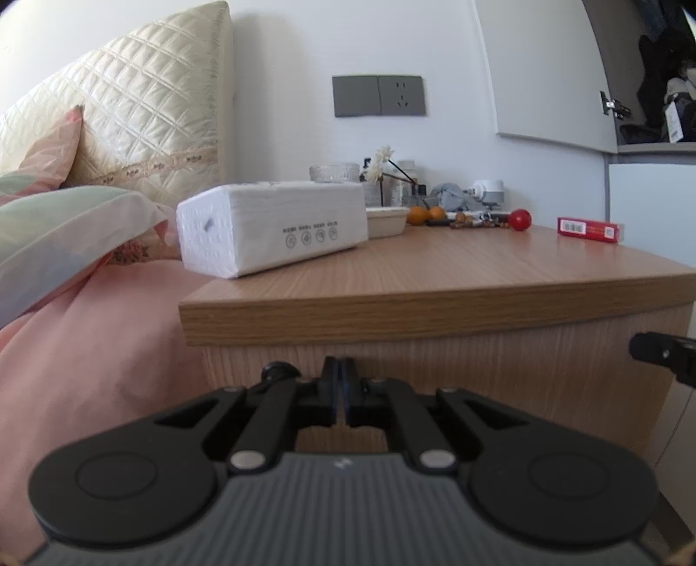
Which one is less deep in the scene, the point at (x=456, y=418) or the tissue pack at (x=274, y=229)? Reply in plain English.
It's the point at (x=456, y=418).
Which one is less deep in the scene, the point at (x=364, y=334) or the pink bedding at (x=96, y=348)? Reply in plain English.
It's the point at (x=364, y=334).
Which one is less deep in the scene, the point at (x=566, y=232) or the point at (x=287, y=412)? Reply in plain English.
It's the point at (x=287, y=412).
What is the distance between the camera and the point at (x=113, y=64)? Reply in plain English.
The point at (x=113, y=64) sits about 37.1cm away.
